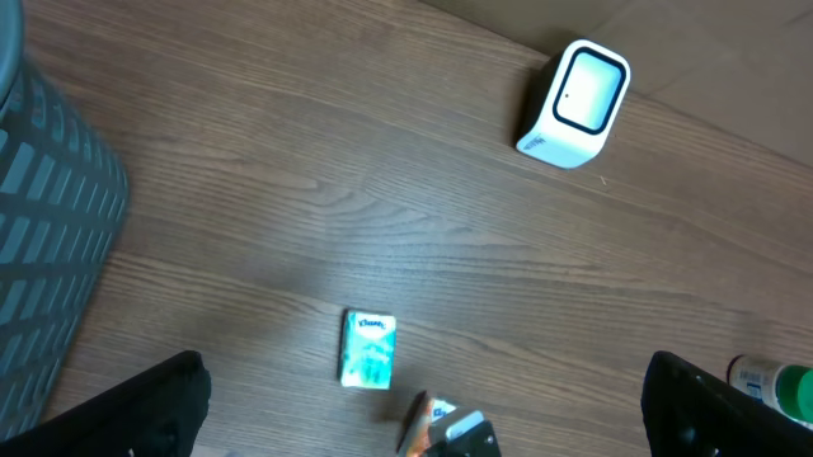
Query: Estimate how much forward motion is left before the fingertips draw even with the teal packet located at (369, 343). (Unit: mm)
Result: 254
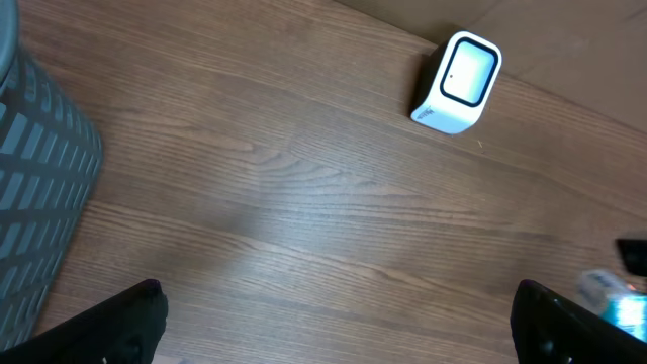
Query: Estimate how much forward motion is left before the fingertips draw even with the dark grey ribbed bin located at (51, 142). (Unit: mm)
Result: 164
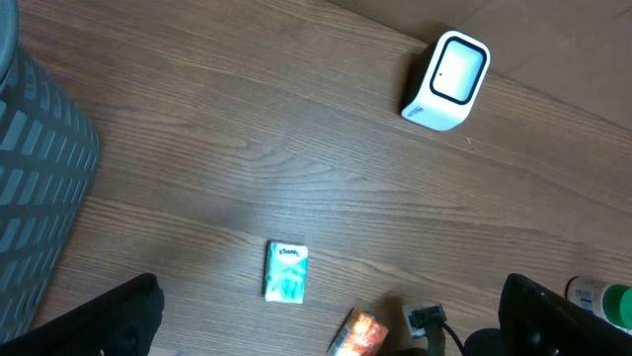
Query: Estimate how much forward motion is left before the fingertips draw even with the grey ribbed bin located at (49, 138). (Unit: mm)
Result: 164
